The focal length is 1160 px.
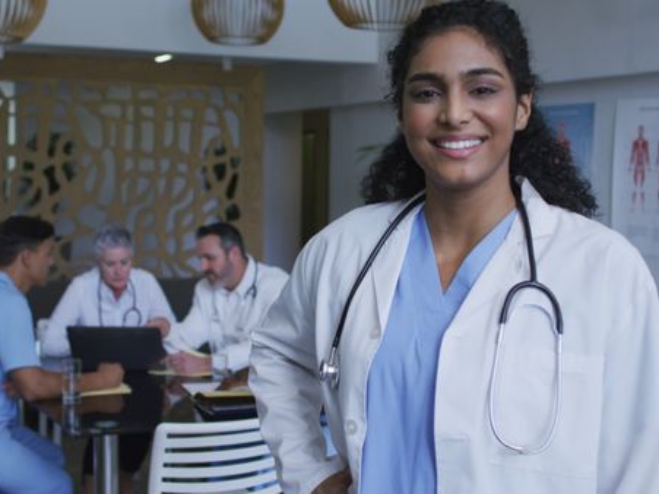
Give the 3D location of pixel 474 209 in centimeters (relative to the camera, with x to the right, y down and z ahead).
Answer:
(20, -5, 164)

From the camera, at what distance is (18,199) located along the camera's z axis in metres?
7.56

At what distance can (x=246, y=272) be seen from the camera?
5.12m

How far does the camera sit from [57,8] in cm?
686

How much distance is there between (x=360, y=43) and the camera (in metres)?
7.71

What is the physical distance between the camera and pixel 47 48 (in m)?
8.35

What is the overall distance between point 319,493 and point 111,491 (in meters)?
2.30

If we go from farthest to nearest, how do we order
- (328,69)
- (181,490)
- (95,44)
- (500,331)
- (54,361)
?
(328,69) > (95,44) > (54,361) > (181,490) > (500,331)

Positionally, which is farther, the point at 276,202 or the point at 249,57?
the point at 276,202

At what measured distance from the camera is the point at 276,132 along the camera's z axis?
1030cm

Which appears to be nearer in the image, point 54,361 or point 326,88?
point 54,361

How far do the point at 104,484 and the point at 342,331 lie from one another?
7.92ft

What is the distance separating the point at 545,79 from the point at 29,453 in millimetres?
3336

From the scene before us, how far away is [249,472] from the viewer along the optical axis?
3.53 m

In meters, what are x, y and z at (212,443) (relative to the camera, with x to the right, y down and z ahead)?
(-0.34, 0.56, 3.34)

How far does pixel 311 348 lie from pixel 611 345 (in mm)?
511

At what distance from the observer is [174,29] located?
7.18 metres

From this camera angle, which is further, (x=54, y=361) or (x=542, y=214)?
(x=54, y=361)

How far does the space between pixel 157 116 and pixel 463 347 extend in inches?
258

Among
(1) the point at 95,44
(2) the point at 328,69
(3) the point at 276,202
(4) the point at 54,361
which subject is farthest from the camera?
(3) the point at 276,202

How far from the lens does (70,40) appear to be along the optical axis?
22.7 feet

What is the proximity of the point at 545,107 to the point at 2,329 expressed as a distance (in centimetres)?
336

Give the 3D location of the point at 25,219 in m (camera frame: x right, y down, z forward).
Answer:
(-1.06, -0.09, 4.08)
